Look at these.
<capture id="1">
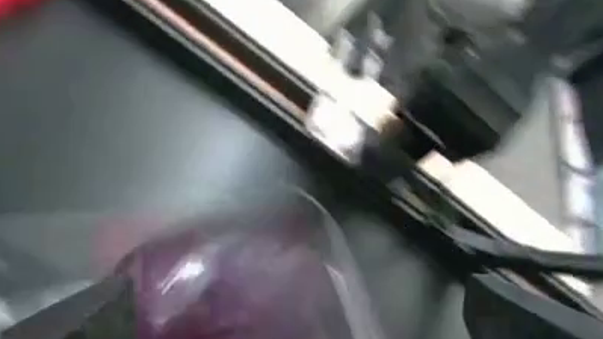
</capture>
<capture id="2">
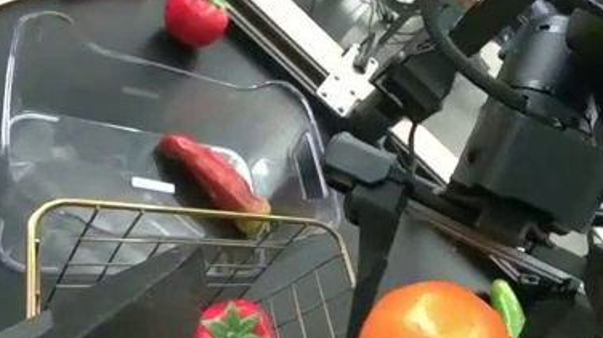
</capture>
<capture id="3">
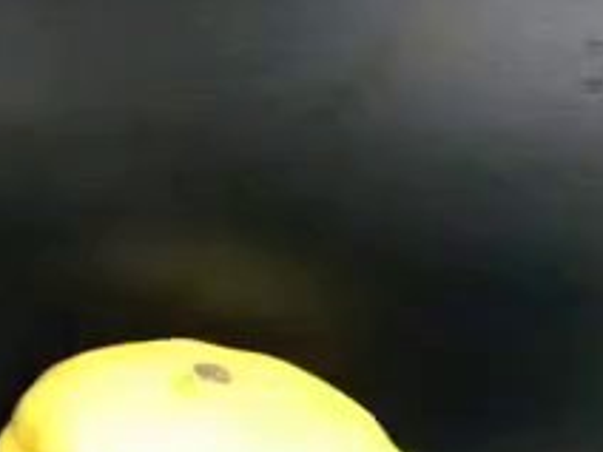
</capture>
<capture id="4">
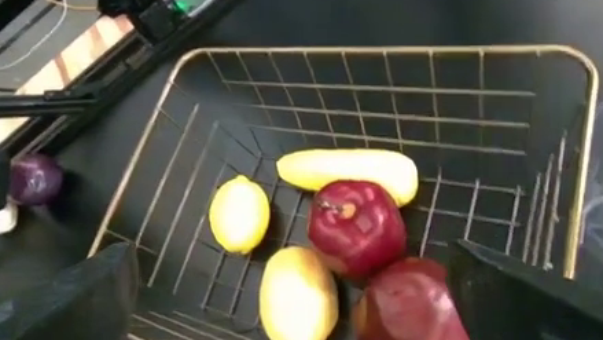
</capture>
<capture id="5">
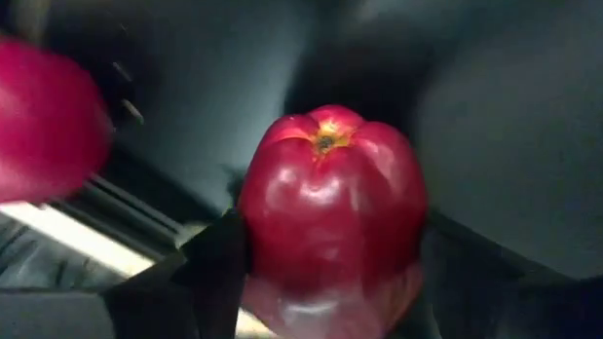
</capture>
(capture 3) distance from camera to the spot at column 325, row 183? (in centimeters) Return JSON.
{"answer_cm": 10.1}
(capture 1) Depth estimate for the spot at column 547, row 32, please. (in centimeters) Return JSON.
{"answer_cm": 38.3}
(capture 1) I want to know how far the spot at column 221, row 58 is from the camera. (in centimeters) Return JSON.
{"answer_cm": 44.2}
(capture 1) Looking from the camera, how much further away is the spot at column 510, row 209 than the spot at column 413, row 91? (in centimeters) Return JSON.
{"answer_cm": 17.3}
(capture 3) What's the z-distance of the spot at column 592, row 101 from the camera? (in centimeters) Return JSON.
{"answer_cm": 10.2}
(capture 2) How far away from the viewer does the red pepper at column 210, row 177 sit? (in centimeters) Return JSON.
{"answer_cm": 49.8}
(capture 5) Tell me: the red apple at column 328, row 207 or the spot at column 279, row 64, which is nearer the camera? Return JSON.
{"answer": "red apple at column 328, row 207"}
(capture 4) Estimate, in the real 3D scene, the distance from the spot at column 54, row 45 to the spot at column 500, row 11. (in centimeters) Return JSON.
{"answer_cm": 255.2}
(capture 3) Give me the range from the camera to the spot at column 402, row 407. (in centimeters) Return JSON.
{"answer_cm": 10.8}
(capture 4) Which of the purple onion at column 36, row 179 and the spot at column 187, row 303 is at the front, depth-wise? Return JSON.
{"answer": "spot at column 187, row 303"}
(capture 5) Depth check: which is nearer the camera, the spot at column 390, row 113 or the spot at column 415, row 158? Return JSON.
{"answer": "spot at column 415, row 158"}
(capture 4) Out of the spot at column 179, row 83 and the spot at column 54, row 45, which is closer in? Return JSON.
{"answer": "spot at column 179, row 83"}
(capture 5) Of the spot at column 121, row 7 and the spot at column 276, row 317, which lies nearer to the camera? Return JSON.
{"answer": "spot at column 276, row 317"}
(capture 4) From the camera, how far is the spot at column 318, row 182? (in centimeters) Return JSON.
{"answer_cm": 38.5}
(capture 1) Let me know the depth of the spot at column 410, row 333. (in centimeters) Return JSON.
{"answer_cm": 41.3}
